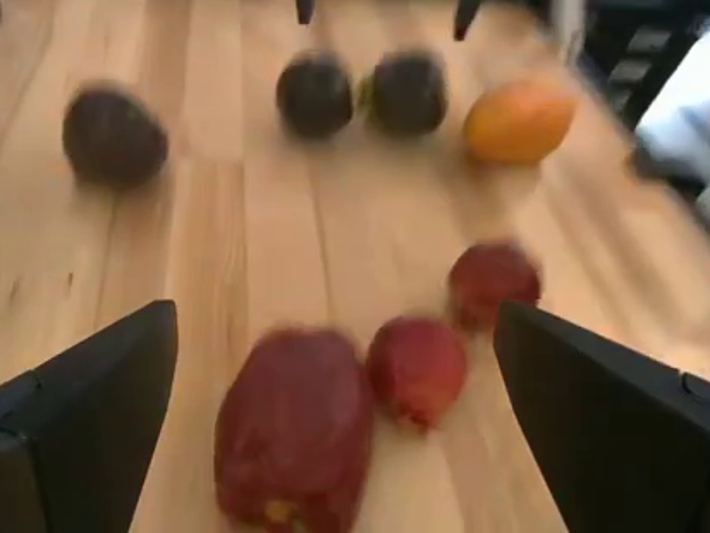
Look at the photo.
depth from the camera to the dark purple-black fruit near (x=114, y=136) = 31.4 cm
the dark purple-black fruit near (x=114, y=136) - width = 5.7 cm
